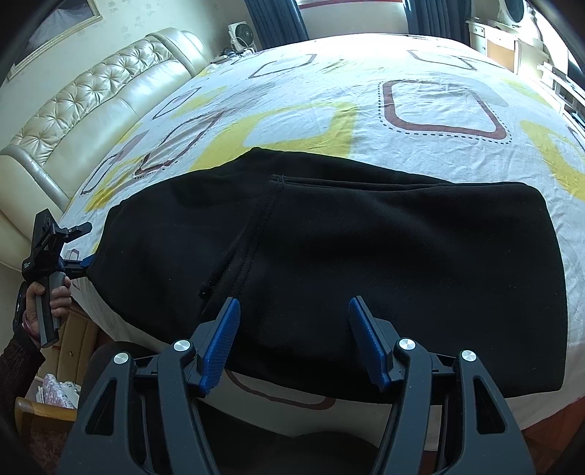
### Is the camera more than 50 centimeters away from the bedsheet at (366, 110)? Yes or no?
No

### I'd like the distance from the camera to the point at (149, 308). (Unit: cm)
17.8 centimeters

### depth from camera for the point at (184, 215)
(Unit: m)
0.234 meters

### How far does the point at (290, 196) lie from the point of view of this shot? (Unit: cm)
18.1 centimeters

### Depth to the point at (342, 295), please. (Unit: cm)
14.0 centimeters

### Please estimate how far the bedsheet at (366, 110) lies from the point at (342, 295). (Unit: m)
0.294 meters

